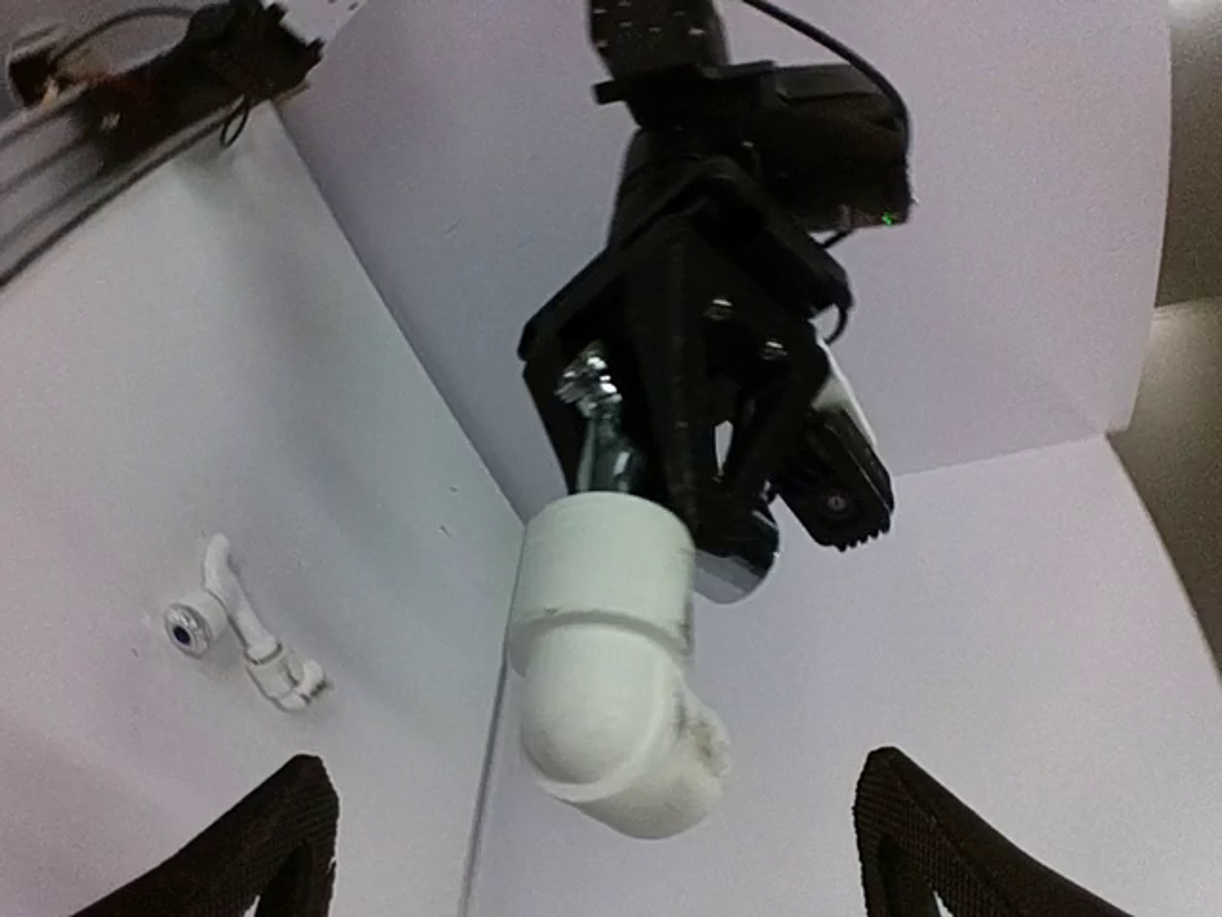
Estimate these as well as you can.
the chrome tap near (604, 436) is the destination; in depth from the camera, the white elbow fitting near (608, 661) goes farther
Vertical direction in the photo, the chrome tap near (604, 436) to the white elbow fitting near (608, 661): down.
